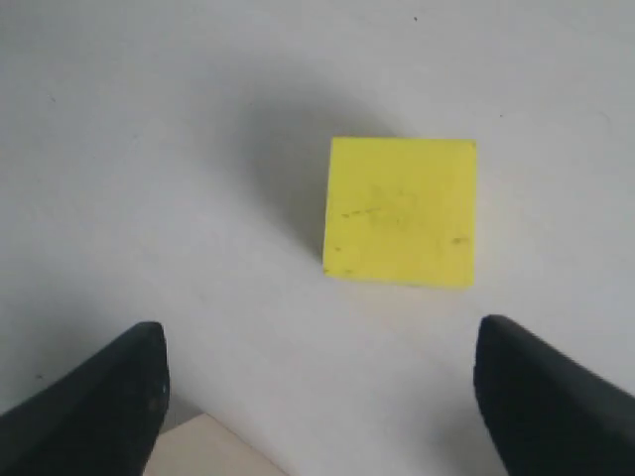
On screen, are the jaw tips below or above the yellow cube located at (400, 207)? Below.
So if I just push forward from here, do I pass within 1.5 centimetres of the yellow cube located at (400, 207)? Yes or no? No.
